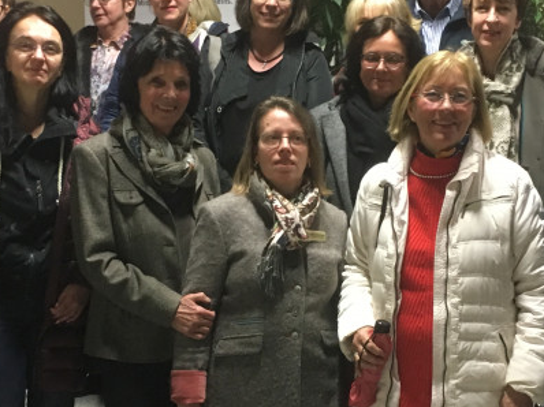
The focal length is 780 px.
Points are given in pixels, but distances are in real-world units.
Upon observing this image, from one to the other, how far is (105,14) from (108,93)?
0.48 m

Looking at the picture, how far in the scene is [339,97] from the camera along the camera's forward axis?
8.00 ft

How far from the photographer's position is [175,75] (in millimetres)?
2131

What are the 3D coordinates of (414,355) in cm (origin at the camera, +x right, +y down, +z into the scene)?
(34, 36, 185)

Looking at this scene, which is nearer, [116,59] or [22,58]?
[22,58]

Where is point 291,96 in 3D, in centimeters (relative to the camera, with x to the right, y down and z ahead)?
(6, -34, 255)

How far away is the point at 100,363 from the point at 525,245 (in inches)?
47.4

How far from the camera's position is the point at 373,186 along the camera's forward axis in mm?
1939

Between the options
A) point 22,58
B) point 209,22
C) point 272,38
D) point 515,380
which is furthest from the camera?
point 209,22

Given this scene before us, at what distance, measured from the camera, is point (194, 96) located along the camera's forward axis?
2.25 m

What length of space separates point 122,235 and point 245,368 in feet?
1.59

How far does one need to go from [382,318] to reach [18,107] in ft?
3.97

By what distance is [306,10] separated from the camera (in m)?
2.67

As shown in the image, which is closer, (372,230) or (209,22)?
(372,230)

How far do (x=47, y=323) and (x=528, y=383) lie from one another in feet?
4.28

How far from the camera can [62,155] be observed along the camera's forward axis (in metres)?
2.27

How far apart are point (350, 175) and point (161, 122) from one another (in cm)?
60

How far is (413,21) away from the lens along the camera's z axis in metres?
2.73

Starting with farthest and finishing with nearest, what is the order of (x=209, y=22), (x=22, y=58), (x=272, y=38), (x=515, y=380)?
(x=209, y=22) → (x=272, y=38) → (x=22, y=58) → (x=515, y=380)

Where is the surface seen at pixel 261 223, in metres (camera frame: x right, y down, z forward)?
(-0.03, 0.05, 1.99)

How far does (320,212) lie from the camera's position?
6.77 feet

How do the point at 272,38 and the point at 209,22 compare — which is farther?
the point at 209,22

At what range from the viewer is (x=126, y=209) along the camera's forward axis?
6.83 feet
